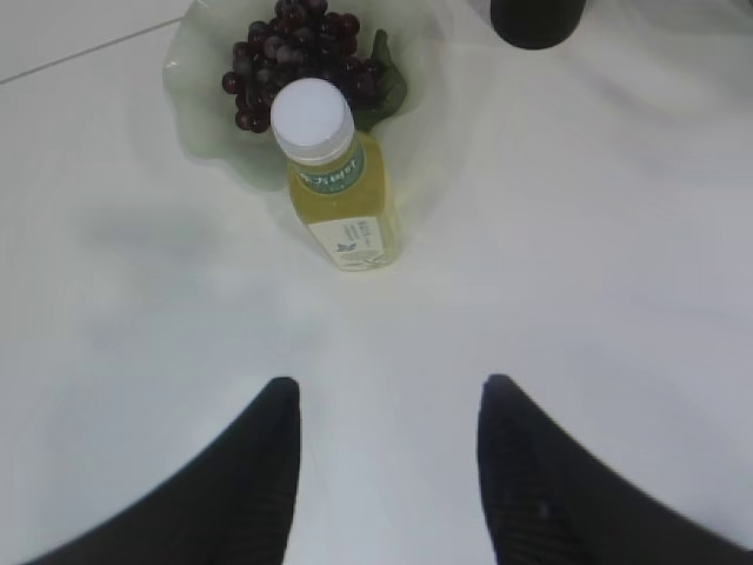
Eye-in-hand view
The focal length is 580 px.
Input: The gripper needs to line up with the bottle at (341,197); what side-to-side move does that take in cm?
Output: Close to 2.5 cm to the left.
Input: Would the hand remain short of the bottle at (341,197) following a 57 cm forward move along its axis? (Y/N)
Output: N
